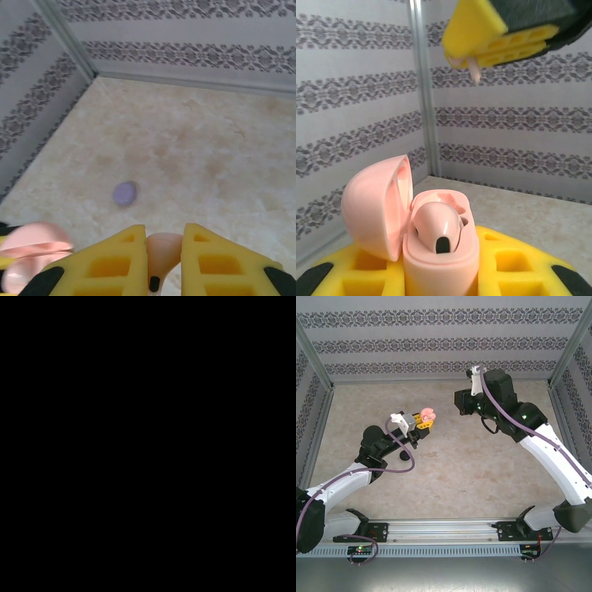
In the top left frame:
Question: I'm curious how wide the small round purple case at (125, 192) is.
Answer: 5.1 cm

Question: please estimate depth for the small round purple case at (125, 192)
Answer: 53.4 cm

